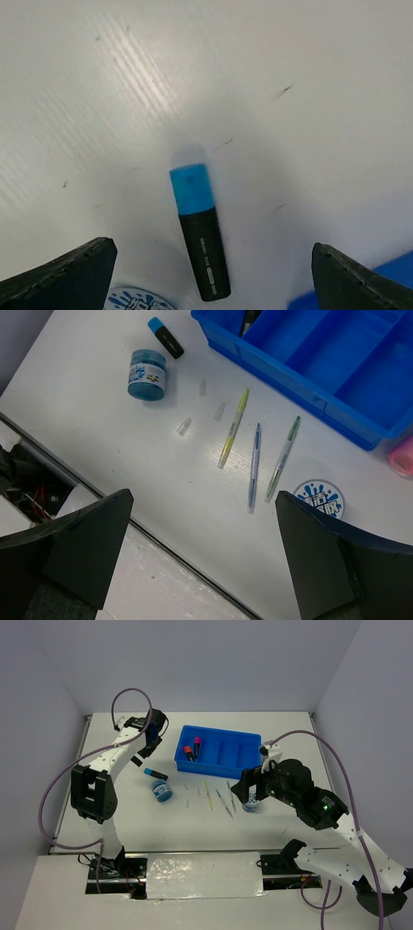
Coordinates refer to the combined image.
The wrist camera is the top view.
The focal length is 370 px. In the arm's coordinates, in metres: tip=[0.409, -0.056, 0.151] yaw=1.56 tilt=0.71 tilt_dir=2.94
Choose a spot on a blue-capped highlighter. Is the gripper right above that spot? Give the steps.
Blue-capped highlighter: pixel (200, 234)
Spot straight below the gripper: (191, 201)
Offset right in the picture ~ 0.006 m
Offset up in the picture ~ -0.025 m
Picture right, in the arm's axes = (cos(yaw), sin(yaw)) = (cos(1.56), sin(1.56)) = (0.011, 1.000)
Picture up, in the arm's axes = (-sin(yaw), cos(yaw)) = (-1.000, 0.011)
Move = offset right * picture right + offset up * picture up = 0.006 * (0.011, 1.000) + (-0.025) * (-1.000, 0.011) = (0.025, 0.006) m
Goal = tip + move = (0.409, -0.056) + (0.025, 0.006) = (0.434, -0.050) m
Distance to move = sqrt(0.025**2 + 0.006**2) = 0.026 m
Lined up (within 0.02 m)? 0.026 >= 0.02, so no
